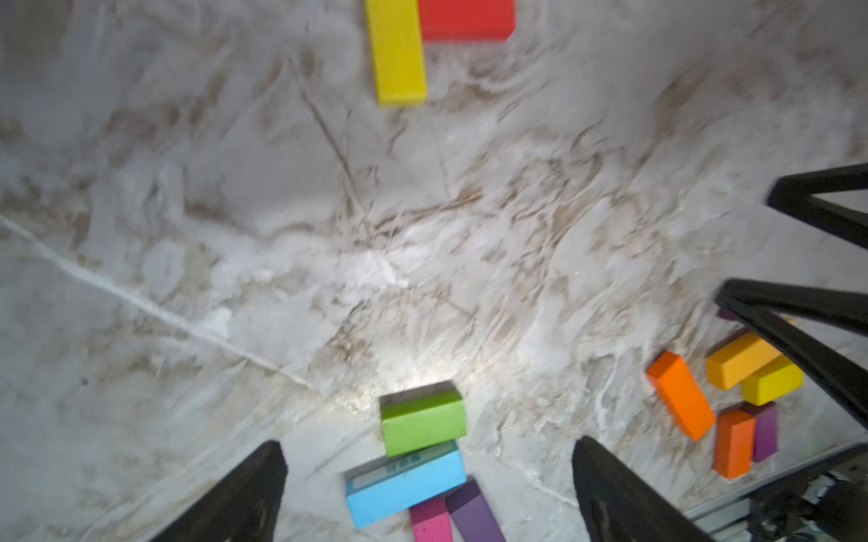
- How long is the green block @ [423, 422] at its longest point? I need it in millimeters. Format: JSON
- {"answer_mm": 59}
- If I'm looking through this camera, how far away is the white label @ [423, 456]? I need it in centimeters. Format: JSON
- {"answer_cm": 22.8}
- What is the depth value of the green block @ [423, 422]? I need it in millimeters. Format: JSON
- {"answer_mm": 215}
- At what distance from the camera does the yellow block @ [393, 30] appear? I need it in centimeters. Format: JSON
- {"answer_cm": 17.0}
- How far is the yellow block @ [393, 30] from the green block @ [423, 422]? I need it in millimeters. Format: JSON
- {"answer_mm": 230}
